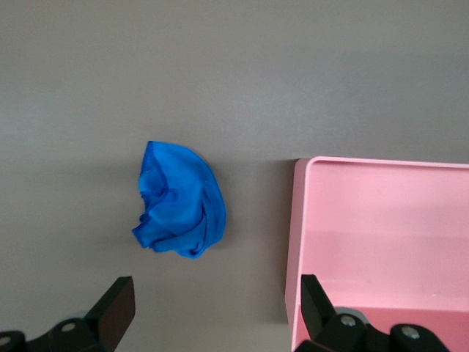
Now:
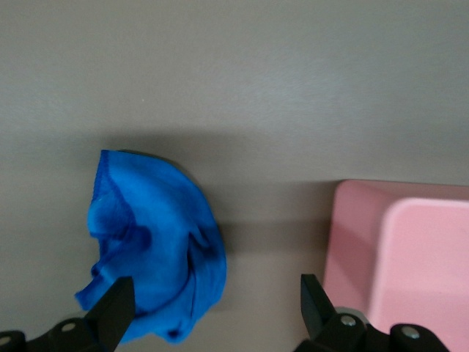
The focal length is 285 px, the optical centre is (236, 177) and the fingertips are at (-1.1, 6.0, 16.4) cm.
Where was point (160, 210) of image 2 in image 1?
[184, 176]
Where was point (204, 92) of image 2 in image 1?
[210, 105]
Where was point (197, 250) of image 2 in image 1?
[207, 201]
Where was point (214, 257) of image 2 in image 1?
[218, 207]
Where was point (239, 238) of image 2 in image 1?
[233, 198]
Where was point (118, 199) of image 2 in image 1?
[158, 171]
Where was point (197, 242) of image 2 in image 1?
[207, 196]
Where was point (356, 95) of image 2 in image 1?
[305, 105]
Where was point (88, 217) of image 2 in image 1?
[139, 182]
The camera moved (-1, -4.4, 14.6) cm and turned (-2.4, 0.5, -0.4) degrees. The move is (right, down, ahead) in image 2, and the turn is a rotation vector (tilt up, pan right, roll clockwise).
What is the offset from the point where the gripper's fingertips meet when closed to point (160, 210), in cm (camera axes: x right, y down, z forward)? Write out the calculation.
In image 1: (184, 176)
Lens distortion: small
Corrected for the turn = (184, 176) rotated by (2.4, -0.5, 0.4) degrees = (181, 164)
Disparity in y = 164 − 210 = -46 px
Pixels from centre = 164 − 177 = -13 px
Depth = (focal length × move down − pixels from centre × move ahead) ÷ disparity = (285 × (-4.4) − (-13) × 14.6) ÷ (-46) = (-1254 − (-189.8)) ÷ (-46) = -1064.2 ÷ (-46) = 23.1 cm
Right of the camera = (x − centre x) × depth ÷ focal length = (160 − 236) × 23.1 ÷ 285 = -6.2 cm
Down from the camera = (y − centre y) × depth ÷ focal length = (210 − 177) × 23.1 ÷ 285 = 2.7 cm
Offset = (right, down, depth) − fingertips = (-6.2, 2.7, 23.1) − (-1.1, 6.0, 16.4) = (-5.1, -3.3, 6.7) cm
Between the fingers? no
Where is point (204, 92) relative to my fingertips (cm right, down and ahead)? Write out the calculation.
In image 1: (210, 105)
Lens distortion: small
Corrected for the turn = (210, 105) rotated by (2.4, -0.5, 0.4) degrees = (208, 92)
Disparity in x = 208 − 204 = 4 px, too small to triangulate
Estimated depth ≈ 23.4 cm
Right of the camera = (x − centre x) × depth ÷ focal length = (204 − 236) × 23.4 ÷ 285 = -2.6 cm
Down from the camera = (y − centre y) × depth ÷ focal length = (92 − 177) × 23.4 ÷ 285 = -7.0 cm
Offset = (right, down, depth) − fingertips = (-2.6, -7.0, 23.4) − (-1.1, 6.0, 16.4) = (-1.5, -13.0, 7.0) cm
Between the fingers? no
